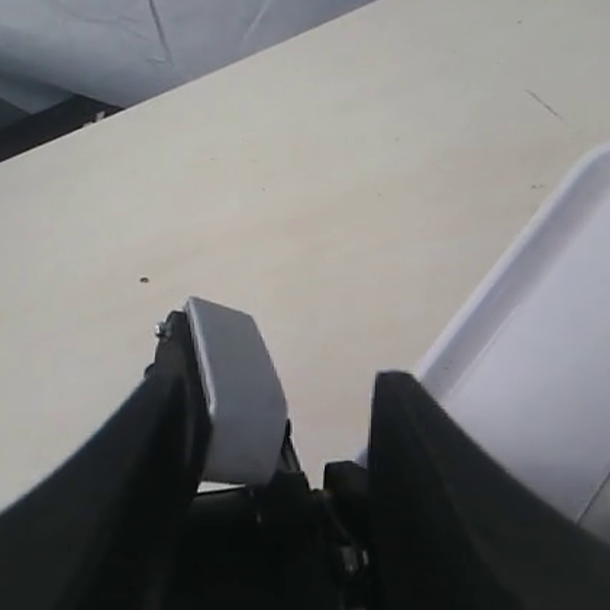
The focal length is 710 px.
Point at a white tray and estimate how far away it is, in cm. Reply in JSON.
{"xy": [551, 367], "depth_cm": 30.8}
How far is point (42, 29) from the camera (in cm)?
74.4
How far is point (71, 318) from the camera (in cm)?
51.3
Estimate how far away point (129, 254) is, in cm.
51.3
